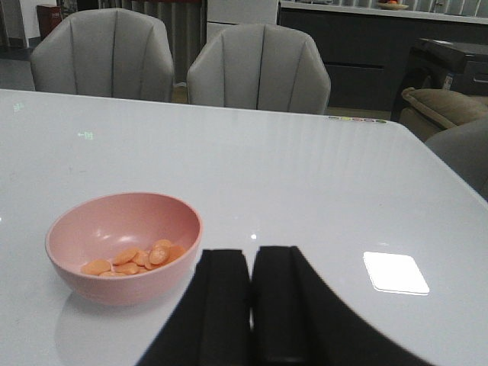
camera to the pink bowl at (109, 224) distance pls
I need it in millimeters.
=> That's 386 millimeters.
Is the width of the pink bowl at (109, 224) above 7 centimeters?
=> yes
